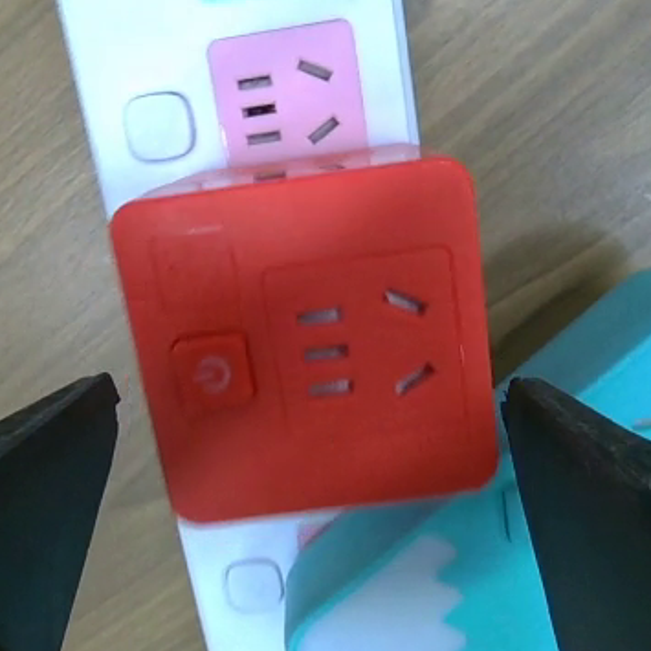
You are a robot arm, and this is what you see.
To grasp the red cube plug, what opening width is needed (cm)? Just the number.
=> 5.7
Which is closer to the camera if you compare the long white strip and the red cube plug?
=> red cube plug
